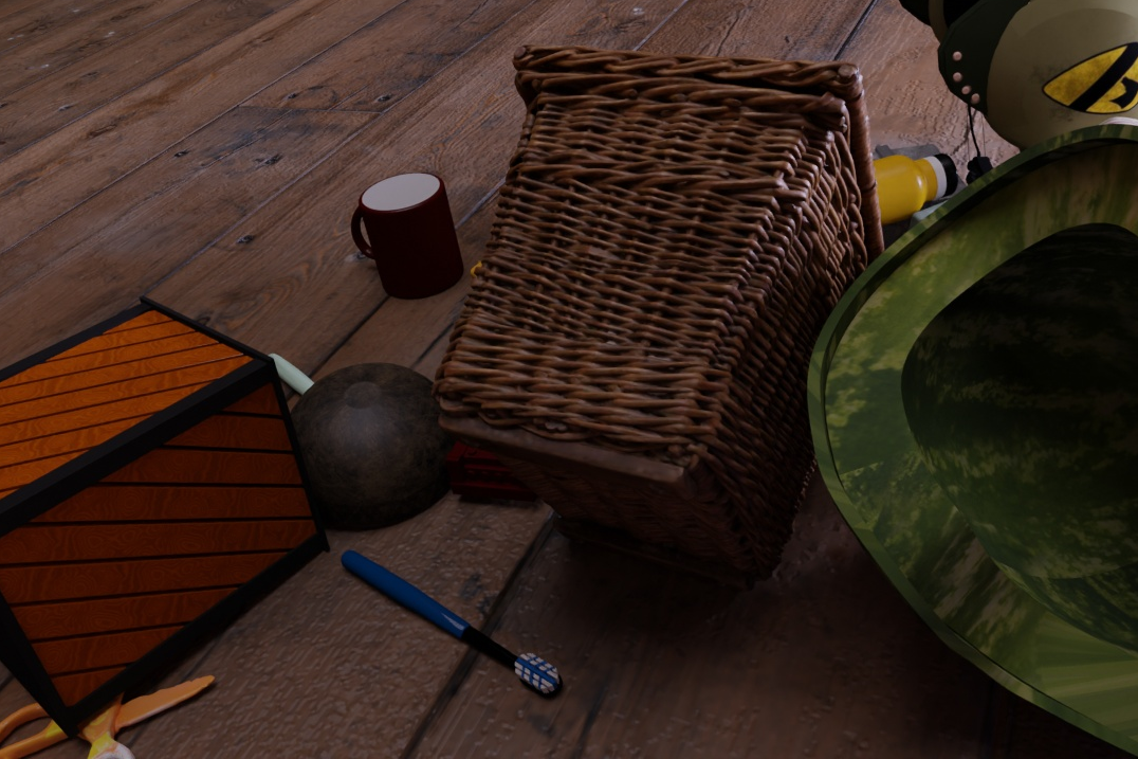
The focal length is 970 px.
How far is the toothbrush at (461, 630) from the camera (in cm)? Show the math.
Opposite edges: (345, 550), (561, 689)
Physical span parallel to the image plane ≈ 14.1 cm
Apparent span = √((561 − 345)² + (689 − 550)²) = 257 px
Depth = focal length × physical span ÷ apparent span = 970 × 14.1 ÷ 257 = 53.2 cm
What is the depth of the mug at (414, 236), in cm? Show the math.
Opposite edges: (391, 176), (420, 298)
Physical span parallel to the image plane ≈ 10.8 cm
Apparent span = √((420 − 391)² + (298 − 176)²) = 125 px
Depth = focal length × physical span ÷ apparent span = 970 × 10.8 ÷ 125 = 83.8 cm
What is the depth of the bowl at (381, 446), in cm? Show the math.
Opposite edges: (371, 362), (371, 530)
Physical span parallel to the image plane ≈ 10.8 cm
Apparent span = 530 − 362 = 168 px
Depth = focal length × physical span ÷ apparent span = 970 × 10.8 ÷ 168 = 62.4 cm
